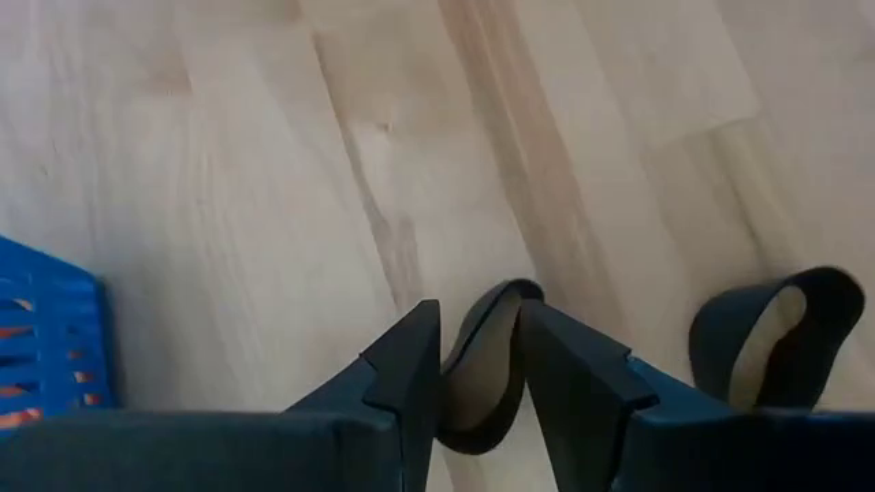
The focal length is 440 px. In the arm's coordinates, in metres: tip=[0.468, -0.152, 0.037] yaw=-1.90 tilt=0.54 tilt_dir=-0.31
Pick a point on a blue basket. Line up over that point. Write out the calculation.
Blue basket: pixel (56, 353)
Spot straight below the gripper: (475, 329)
Offset right in the image ≈ -0.117 m
Offset up in the image ≈ -0.006 m
Image right, in the arm's axes = (cos(yaw), sin(yaw)) = (cos(-1.90), sin(-1.90)) = (-0.323, -0.946)
Image up, in the arm's axes = (-sin(yaw), cos(yaw)) = (0.946, -0.323)
Move = offset right × image right + offset up × image up = -0.117 × (-0.323, -0.946) + (-0.006) × (0.946, -0.323) = (0.032, 0.113) m
New position = tip + move = (0.468, -0.152) + (0.032, 0.113) = (0.500, -0.039) m
Distance to move = √(0.032² + 0.113²) = 0.117 m
Already lined up (within 0.02 m)? 0.117 ≥ 0.02, so no
